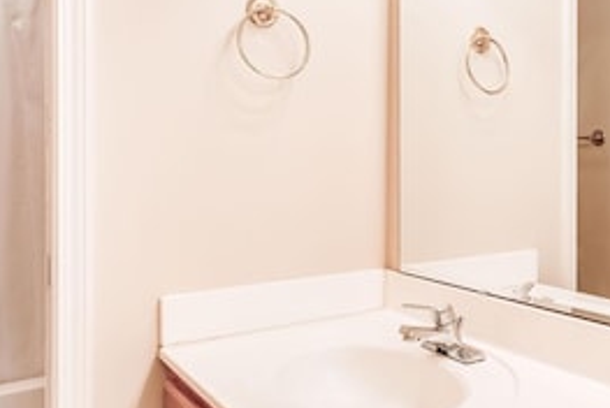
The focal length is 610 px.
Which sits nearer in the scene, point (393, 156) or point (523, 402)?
point (523, 402)

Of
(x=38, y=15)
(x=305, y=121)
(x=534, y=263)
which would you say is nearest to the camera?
(x=534, y=263)

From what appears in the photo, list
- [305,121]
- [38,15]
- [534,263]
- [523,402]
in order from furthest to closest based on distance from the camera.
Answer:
1. [38,15]
2. [305,121]
3. [534,263]
4. [523,402]

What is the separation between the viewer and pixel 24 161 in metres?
2.48

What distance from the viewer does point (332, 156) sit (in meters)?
1.46

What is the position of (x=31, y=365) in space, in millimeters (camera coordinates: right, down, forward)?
(-945, 577, 2539)

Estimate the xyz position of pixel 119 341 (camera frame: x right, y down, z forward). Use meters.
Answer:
(-0.33, 0.26, 1.30)

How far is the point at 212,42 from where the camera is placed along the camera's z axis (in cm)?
131

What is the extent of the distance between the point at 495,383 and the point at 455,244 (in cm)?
42

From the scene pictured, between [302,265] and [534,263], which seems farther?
[302,265]

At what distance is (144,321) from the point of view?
51.6 inches

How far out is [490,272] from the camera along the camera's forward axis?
1.25m

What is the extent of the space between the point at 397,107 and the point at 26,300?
1693 millimetres

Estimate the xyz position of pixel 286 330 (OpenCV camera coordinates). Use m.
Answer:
(-0.02, 0.27, 1.39)

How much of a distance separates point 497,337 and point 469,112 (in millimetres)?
503

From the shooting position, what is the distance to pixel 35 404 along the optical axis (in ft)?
7.96

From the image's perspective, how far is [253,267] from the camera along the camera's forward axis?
1391 mm

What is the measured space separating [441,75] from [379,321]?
0.60m

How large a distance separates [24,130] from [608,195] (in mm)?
2130

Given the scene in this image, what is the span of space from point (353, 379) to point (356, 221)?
0.39 meters

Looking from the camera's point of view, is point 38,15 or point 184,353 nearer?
point 184,353

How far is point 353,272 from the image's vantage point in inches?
59.1

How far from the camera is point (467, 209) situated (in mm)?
1341
